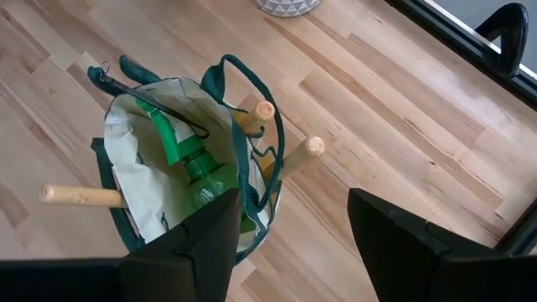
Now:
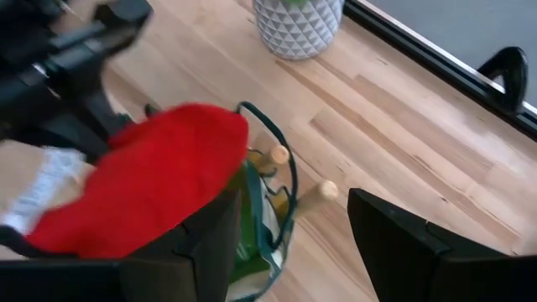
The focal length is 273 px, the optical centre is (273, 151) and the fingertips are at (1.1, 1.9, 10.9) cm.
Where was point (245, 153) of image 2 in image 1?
[229, 110]
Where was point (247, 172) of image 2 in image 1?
[231, 130]
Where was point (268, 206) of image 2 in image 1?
[254, 167]
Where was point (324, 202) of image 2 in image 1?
[310, 159]
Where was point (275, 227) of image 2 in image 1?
[262, 188]
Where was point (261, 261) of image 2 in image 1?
[247, 220]
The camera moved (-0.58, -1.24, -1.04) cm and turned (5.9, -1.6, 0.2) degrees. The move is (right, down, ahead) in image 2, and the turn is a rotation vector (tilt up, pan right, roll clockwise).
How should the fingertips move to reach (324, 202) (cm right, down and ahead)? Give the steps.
Same point in image 1: (310, 159)
Lens distortion: small
Without the rotation = (310, 159) rotated by (-5.9, 1.6, -0.2) degrees = (318, 187)
Disparity in y = 187 - 202 = -15 px
Pixels from centre = 187 - 151 = 36 px
Depth = (focal length * move down - pixels from centre * move ahead) / disparity = (273 * (-1.24) - 36 * (-1.04)) / (-15) = (-338.52 - (-37.44)) / (-15) = -301.08 / (-15) = 20.1 cm
Right of the camera = (x - centre x) * depth / focal length = (324 - 273) * 20.1 / 273 = 3.8 cm
Down from the camera = (y - centre y) * depth / focal length = (202 - 151) * 20.1 / 273 = 3.8 cm
Offset = (right, down, depth) - fingertips = (3.8, 3.8, 20.1) - (1.1, 1.9, 10.9) = (2.7, 1.9, 9.2) cm
If I closed now, would that point be between the fingertips? no
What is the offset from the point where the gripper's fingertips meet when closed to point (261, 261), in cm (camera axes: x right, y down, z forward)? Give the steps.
Same point in image 1: (247, 220)
Lens distortion: small
Without the rotation = (247, 220) rotated by (-5.9, 1.6, -0.2) degrees = (254, 251)
Disparity in y = 251 - 261 = -10 px
Pixels from centre = 251 - 151 = 100 px
Depth = (focal length * move down - pixels from centre * move ahead) / disparity = (273 * (-1.24) - 100 * (-1.04)) / (-10) = (-338.52 - (-104)) / (-10) = -234.52 / (-10) = 23.5 cm
Right of the camera = (x - centre x) * depth / focal length = (261 - 273) * 23.5 / 273 = -1.0 cm
Down from the camera = (y - centre y) * depth / focal length = (261 - 151) * 23.5 / 273 = 9.5 cm
Offset = (right, down, depth) - fingertips = (-1.0, 9.5, 23.5) - (1.1, 1.9, 10.9) = (-2.1, 7.6, 12.6) cm
If I closed now, would that point be between the fingertips? no
